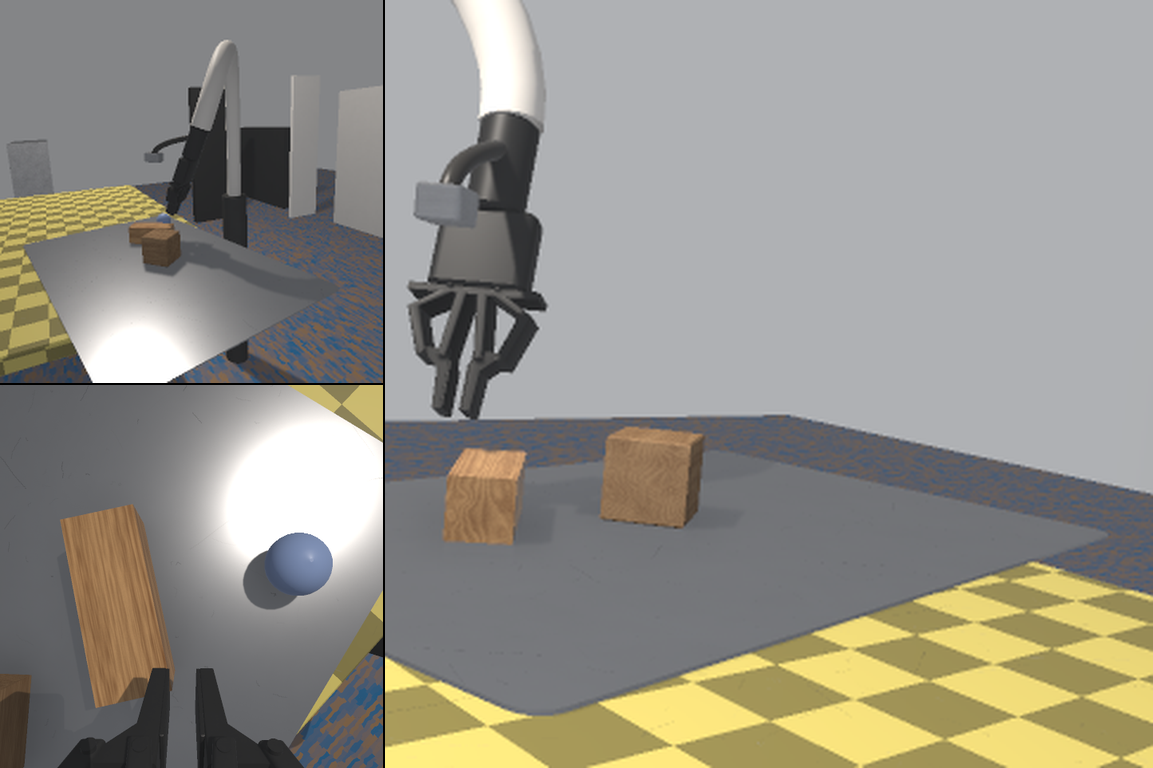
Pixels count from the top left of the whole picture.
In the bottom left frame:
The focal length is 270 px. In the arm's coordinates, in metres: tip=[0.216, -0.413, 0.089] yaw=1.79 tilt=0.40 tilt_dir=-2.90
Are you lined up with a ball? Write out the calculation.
Ball: pixel (298, 563)
Spot straight below the gripper: (183, 656)
Gap right in the picture ≈ 0.064 m
Gap up in the picture ≈ 0.061 m
Picture right, in the arm's axes = (cos(yaw), sin(yaw)) = (cos(1.79), sin(1.79)) = (-0.217, 0.976)
Picture up, in the arm's axes = (-sin(yaw), cos(yaw)) = (-0.976, -0.217)
Move = gap right × picture right + gap up × picture up = 0.064 × (-0.217, 0.976) + 0.061 × (-0.976, -0.217) = (-0.073, 0.049) m
Goal = tip + move = (0.216, -0.413) + (-0.073, 0.049) = (0.143, -0.364) m
Length of the move = √((-0.073)² + 0.049²) = 0.088 m
Lined up (within 0.02 m)? 0.088 ≥ 0.02, so no
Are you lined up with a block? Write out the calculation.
Block: pixel (116, 603)
Spot straight below the gripper: (183, 656)
Gap right in the picture ≈ -0.037 m
Gap up in the picture ≈ 0.037 m
Picture right, in the arm's axes = (cos(yaw), sin(yaw)) = (cos(1.79), sin(1.79)) = (-0.217, 0.976)
Picture up, in the arm's axes = (-sin(yaw), cos(yaw)) = (-0.976, -0.217)
Move = gap right × picture right + gap up × picture up = -0.037 × (-0.217, 0.976) + 0.037 × (-0.976, -0.217) = (-0.028, -0.044) m
Goal = tip + move = (0.216, -0.413) + (-0.028, -0.044) = (0.188, -0.457) m
Length of the move = √((-0.028)² + (-0.044)²) = 0.052 m
Lined up (within 0.02 m)? 0.052 ≥ 0.02, so no
